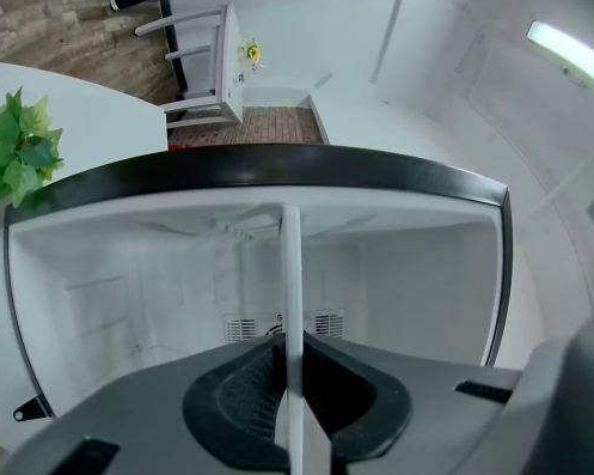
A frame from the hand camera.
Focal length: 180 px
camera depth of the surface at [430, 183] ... 82 millimeters.
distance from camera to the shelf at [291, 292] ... 90 millimeters.
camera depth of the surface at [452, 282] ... 141 millimeters.
